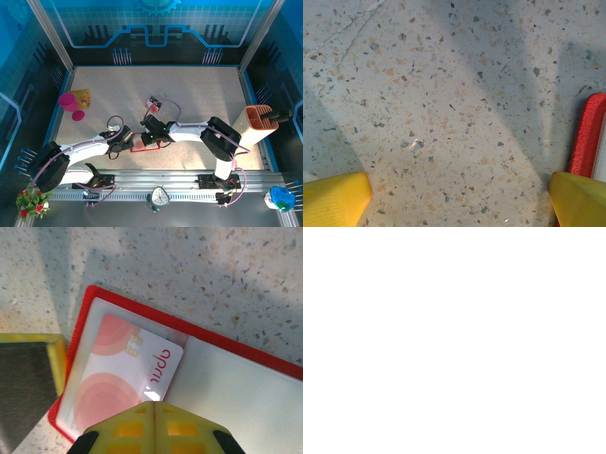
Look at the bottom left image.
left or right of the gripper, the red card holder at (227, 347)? right
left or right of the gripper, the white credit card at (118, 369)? left
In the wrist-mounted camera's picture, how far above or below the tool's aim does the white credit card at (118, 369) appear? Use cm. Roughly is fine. up: 1
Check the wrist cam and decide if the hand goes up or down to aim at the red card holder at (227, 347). up
